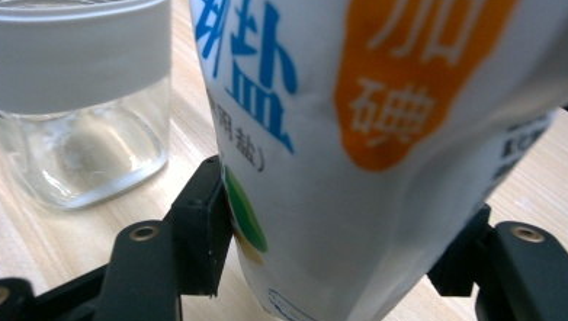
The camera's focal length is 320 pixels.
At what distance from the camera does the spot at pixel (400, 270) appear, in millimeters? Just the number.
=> 64
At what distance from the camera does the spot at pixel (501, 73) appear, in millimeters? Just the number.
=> 36
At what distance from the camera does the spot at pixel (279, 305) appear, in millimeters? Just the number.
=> 82
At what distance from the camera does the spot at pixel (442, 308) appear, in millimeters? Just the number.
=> 180
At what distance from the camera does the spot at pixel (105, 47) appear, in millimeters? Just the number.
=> 103
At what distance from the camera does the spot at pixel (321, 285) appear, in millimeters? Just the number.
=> 69
